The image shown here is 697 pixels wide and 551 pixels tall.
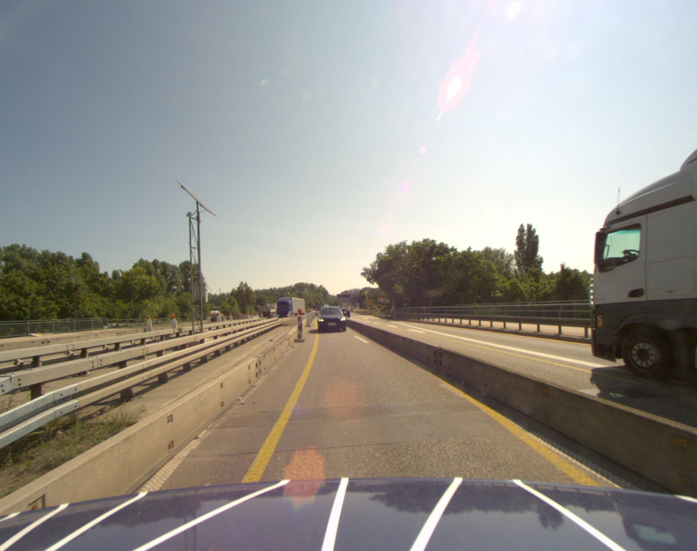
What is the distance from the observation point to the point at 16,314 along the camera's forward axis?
27001mm

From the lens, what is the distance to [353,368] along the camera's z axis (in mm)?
8842

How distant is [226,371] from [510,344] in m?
9.69

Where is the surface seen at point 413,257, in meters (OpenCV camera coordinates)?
(8.34, -2.14, 43.78)

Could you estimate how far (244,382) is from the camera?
6.03 m

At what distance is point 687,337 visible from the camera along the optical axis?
5.27m

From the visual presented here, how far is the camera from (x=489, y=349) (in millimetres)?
10946

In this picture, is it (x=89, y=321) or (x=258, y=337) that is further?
(x=89, y=321)

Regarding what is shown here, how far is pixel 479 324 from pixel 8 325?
36847 mm

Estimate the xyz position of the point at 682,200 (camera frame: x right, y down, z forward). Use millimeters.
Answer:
(5335, -1171, 5555)

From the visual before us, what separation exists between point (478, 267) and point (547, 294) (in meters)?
8.37

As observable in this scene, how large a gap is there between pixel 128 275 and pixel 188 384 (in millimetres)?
51543

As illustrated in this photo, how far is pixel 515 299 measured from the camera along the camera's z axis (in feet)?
111

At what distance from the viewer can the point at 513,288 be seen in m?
34.8

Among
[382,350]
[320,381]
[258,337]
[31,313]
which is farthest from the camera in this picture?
[31,313]

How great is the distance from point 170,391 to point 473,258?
125 ft

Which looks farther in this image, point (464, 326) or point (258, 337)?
point (464, 326)

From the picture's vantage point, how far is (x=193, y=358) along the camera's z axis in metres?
7.92

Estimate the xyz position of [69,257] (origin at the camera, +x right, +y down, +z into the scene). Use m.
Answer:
(-64.32, -3.82, 77.86)

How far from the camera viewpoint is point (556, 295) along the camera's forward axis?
1413 inches

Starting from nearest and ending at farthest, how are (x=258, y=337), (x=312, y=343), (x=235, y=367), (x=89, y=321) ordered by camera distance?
(x=235, y=367) < (x=312, y=343) < (x=258, y=337) < (x=89, y=321)

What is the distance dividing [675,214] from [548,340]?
7925mm

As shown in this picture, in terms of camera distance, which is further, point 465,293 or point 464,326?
point 465,293
